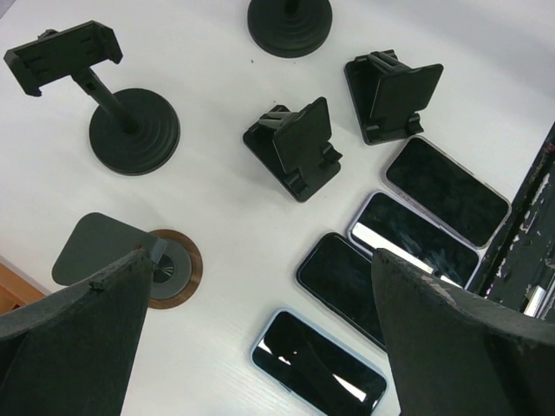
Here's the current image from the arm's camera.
Give the distance from the end effector fingertips to the phone stand at (393, 88). In centimeters, please. Just the number. 31.5
